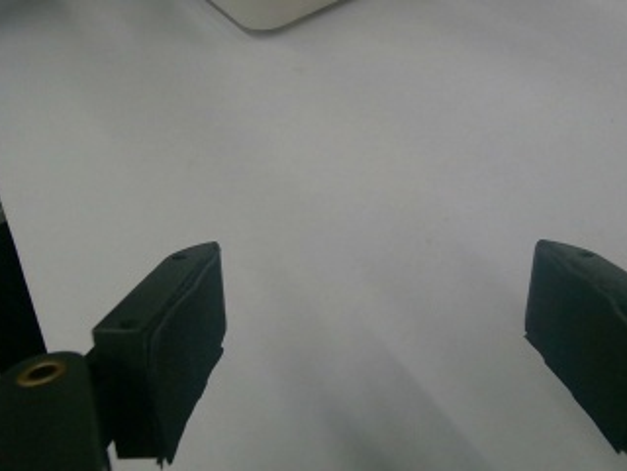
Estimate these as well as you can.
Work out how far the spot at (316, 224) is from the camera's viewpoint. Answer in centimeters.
Roughly 17.9 centimeters.
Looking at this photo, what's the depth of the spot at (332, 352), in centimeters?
14.7 centimeters.
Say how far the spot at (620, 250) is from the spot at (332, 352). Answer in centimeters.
Around 11.6 centimeters.
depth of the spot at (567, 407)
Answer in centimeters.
The spot at (567, 407) sits about 12.7 centimeters away.
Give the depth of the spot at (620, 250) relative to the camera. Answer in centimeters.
Its depth is about 15.5 centimeters.
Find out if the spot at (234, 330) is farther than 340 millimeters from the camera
no
